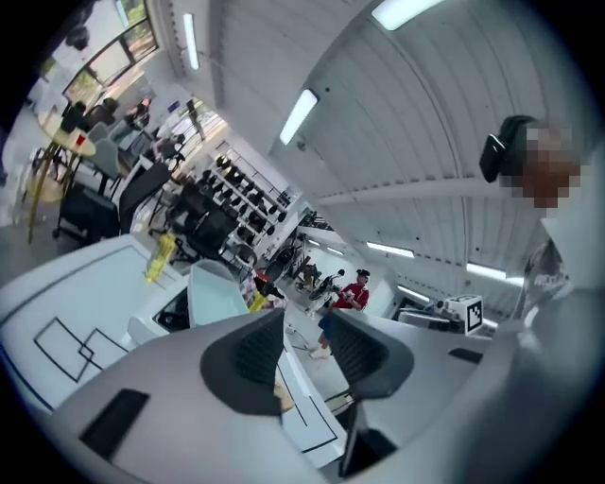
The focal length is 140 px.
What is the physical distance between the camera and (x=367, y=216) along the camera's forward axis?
3184mm

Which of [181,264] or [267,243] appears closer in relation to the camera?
[181,264]

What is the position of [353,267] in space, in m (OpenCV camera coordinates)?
(1.750, 0.913, 4.882)

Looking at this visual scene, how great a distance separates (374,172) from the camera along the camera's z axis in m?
2.038

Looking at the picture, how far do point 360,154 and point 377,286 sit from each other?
3974mm

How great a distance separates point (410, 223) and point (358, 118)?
6.645 ft

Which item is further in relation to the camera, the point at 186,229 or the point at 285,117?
the point at 285,117

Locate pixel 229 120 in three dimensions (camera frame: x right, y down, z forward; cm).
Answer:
(-202.7, -330.3, 296.3)

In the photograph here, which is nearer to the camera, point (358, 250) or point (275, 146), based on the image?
point (275, 146)

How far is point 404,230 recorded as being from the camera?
2.626 m

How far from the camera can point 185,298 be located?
0.320m

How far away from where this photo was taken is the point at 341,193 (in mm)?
3150

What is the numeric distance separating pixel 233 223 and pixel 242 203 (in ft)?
2.960

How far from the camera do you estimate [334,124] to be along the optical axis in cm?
171.7

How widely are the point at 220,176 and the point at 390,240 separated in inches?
165.82

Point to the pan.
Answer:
[213, 293]

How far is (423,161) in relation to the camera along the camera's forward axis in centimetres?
131.5

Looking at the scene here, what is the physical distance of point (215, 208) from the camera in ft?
6.897
